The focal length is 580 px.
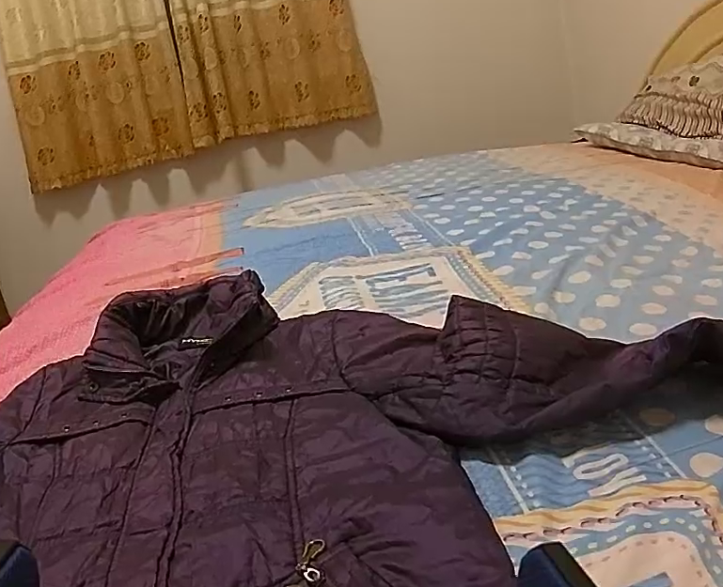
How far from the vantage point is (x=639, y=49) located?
5.755 feet

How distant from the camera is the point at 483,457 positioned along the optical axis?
0.39 m

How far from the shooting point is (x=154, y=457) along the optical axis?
428 mm

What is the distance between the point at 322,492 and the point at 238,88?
2.05 meters

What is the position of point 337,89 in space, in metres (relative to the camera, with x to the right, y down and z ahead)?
(-0.073, -0.807, 2.197)

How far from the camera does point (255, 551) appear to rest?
0.32m

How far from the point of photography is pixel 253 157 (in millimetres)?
2286

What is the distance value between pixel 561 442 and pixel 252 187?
6.874 ft

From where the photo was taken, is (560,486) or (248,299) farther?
(248,299)

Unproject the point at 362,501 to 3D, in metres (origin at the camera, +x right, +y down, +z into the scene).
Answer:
(0.002, 0.127, 0.343)

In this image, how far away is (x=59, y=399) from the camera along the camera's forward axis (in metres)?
0.52

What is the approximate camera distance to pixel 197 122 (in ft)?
7.05

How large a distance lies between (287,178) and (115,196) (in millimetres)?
719

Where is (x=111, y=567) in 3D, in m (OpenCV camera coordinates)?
(-0.157, 0.173, 0.316)

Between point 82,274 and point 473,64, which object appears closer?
point 82,274

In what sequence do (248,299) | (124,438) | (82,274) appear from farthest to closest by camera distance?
(82,274) > (248,299) > (124,438)

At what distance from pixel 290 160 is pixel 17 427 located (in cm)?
196.3

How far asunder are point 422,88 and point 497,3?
516 millimetres

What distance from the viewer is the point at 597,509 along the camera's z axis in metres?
0.33

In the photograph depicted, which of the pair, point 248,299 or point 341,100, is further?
point 341,100

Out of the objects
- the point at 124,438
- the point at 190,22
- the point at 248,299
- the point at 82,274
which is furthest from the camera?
the point at 190,22

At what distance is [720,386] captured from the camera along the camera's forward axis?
415mm

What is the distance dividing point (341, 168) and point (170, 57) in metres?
0.82
